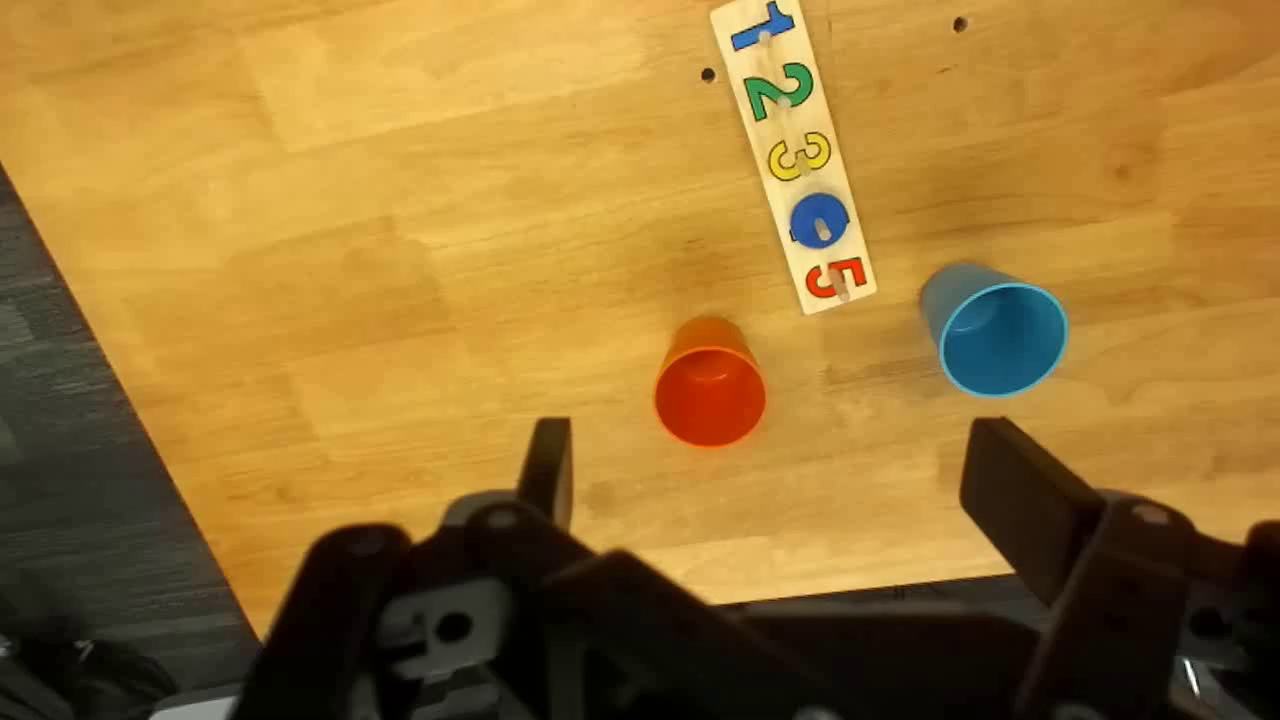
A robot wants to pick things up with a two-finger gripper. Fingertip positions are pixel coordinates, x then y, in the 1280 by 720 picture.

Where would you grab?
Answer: [[924, 263], [977, 320]]

